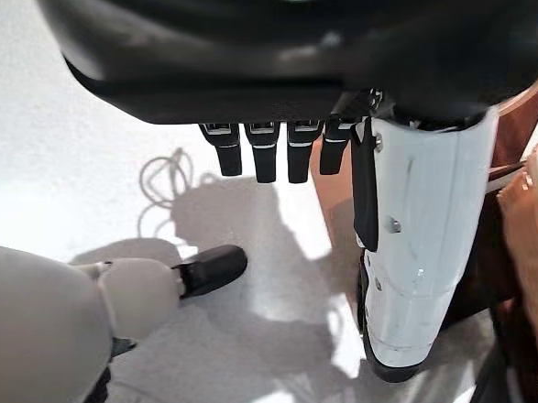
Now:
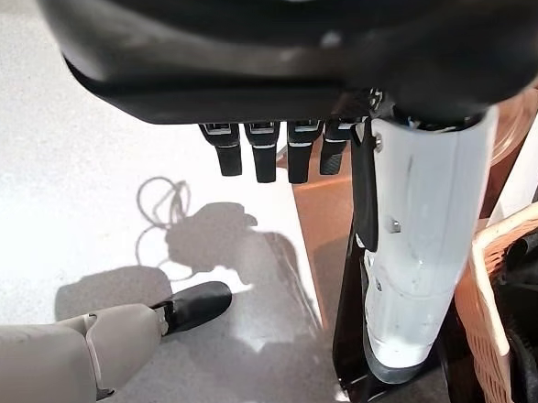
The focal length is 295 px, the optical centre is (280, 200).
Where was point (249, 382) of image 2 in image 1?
[271, 342]
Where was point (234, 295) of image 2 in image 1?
[249, 257]
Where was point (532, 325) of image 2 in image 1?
out of view
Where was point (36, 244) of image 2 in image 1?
[40, 213]
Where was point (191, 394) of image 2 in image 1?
[212, 356]
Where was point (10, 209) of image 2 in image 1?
[9, 178]
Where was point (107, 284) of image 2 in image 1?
[118, 251]
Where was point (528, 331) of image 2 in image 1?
out of view
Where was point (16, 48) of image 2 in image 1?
out of view
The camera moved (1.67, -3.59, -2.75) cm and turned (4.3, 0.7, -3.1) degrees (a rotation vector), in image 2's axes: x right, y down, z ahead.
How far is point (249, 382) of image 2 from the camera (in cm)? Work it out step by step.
In image 1: (271, 342)
Lens distortion: small
Corrected for the turn = (271, 342) rotated by (-4.3, -0.7, 3.1) degrees = (258, 370)
Parallax in y = 370 - 382 = -12 px
Pixels from centre = 370 - 200 = 170 px
Depth = (focal length · move down - pixels from centre · move ahead) / parallax = (295 · (-3.59) - 170 · (-2.75)) / (-12) = (-1059.05 - (-467.5)) / (-12) = -591.55 / (-12) = 49.3 cm
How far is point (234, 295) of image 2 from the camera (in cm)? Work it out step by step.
In image 1: (249, 257)
Lens distortion: small
Corrected for the turn = (249, 257) rotated by (-4.3, -0.7, 3.1) degrees = (241, 279)
Parallax in y = 279 - 295 = -16 px
Pixels from centre = 279 - 200 = 79 px
Depth = (focal length · move down - pixels from centre · move ahead) / parallax = (295 · (-3.59) - 79 · (-2.75)) / (-16) = (-1059.05 - (-217.25)) / (-16) = -841.8 / (-16) = 52.6 cm
